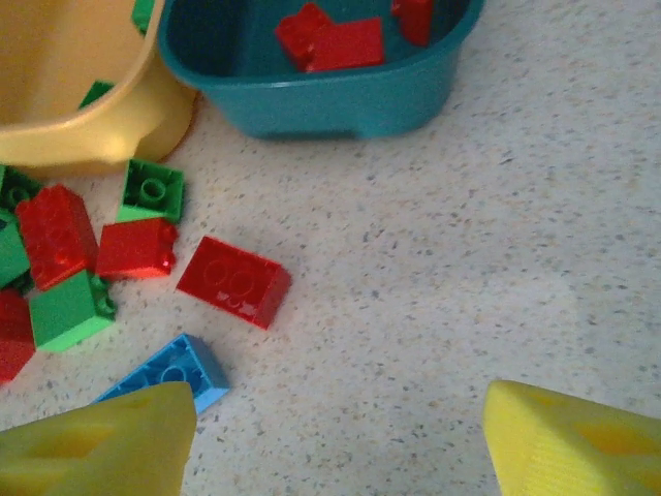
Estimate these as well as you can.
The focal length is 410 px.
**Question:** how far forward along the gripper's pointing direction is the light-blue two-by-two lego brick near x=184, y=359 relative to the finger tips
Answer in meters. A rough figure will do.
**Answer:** 0.09 m

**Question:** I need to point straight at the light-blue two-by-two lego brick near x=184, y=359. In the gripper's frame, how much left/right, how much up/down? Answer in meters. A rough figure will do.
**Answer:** left: 0.08 m, then down: 0.06 m

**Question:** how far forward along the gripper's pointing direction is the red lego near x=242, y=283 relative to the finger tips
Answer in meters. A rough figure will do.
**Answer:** 0.10 m

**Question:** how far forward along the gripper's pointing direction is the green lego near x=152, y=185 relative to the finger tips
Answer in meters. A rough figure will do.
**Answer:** 0.16 m

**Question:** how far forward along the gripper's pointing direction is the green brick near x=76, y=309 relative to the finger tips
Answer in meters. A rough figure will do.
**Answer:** 0.11 m

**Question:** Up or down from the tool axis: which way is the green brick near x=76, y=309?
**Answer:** down

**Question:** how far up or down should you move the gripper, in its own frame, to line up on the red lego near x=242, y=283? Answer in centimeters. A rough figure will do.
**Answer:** down: 3 cm

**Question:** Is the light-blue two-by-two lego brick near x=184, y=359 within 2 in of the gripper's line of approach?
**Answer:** no

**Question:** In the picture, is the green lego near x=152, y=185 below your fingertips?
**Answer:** no

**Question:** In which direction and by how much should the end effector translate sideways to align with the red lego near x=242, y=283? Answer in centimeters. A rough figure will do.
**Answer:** left: 5 cm

